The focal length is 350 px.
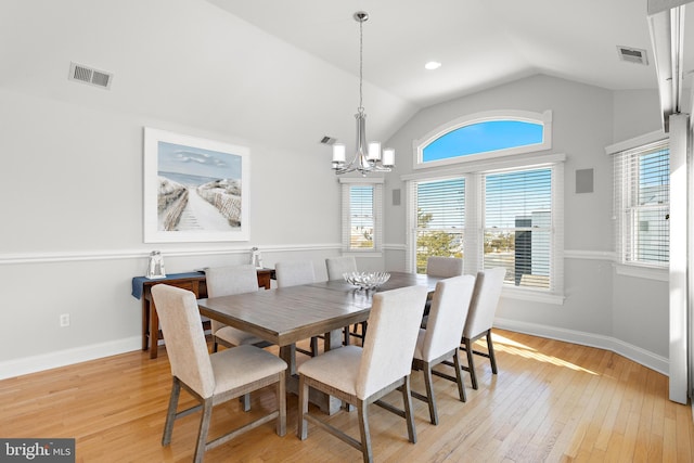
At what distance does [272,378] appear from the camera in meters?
2.15

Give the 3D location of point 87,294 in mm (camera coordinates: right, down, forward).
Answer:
(-2603, 630, 3498)

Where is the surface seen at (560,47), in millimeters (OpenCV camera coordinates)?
(1989, -1721, 3258)

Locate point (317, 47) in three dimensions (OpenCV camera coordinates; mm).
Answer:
(-321, -1983, 3754)

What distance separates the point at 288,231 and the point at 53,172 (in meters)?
2.78

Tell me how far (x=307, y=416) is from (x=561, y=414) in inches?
71.6

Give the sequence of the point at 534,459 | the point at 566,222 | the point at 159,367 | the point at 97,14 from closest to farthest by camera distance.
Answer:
1. the point at 534,459
2. the point at 97,14
3. the point at 159,367
4. the point at 566,222

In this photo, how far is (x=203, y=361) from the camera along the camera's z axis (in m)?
1.85

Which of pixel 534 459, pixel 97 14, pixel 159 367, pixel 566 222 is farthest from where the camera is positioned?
pixel 566 222

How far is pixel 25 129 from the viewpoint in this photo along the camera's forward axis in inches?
123

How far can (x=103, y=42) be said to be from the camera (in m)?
3.00

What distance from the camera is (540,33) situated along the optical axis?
3.11 m

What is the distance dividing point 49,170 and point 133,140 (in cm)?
80

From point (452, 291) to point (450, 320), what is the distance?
245 millimetres

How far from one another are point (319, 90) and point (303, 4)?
4.83 feet

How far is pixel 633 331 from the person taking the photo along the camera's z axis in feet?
11.6

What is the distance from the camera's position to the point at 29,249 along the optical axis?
3162 mm

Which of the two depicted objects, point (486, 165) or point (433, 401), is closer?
point (433, 401)

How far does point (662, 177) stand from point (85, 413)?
526cm

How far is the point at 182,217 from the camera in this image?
13.4 feet

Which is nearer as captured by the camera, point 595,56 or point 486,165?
point 595,56

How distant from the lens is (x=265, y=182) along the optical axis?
16.2ft
